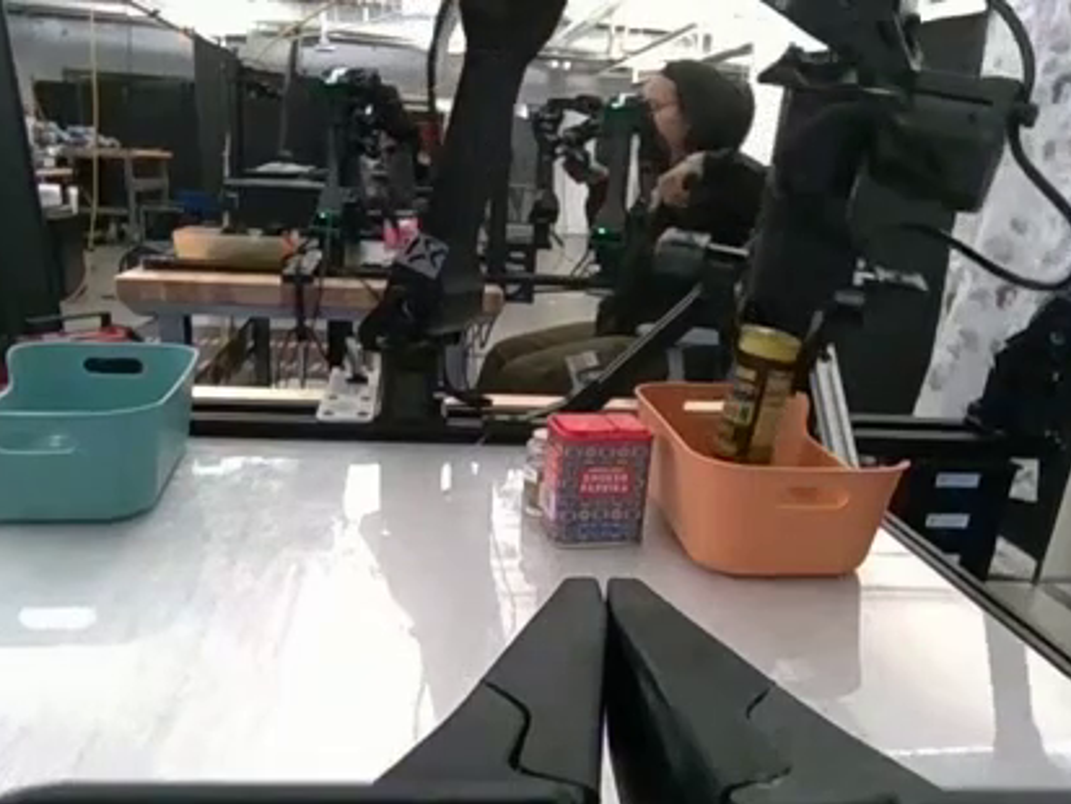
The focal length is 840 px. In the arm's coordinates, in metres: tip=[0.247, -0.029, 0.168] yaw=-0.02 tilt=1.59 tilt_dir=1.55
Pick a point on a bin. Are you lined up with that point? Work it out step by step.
Bin: pixel (766, 494)
Where the gripper would land, going straight down: below the image
Offset right in the image ≈ 0.135 m
Offset up in the image ≈ 0.383 m
Image right, in the arm's axes = (cos(yaw), sin(yaw)) = (cos(-0.02), sin(-0.02)) = (1.000, -0.020)
Image up, in the arm's axes = (-sin(yaw), cos(yaw)) = (0.020, 1.000)
Move = offset right * image right + offset up * image up = 0.135 * (1.000, -0.020) + 0.383 * (0.020, 1.000) = (0.143, 0.380) m
Goal = tip + move = (0.247, -0.029) + (0.143, 0.380) = (0.390, 0.351) m
Length of the move = sqrt(0.143^2 + 0.380^2) = 0.406 m
Lined up (within 0.02 m)? 0.406 >= 0.02, so no
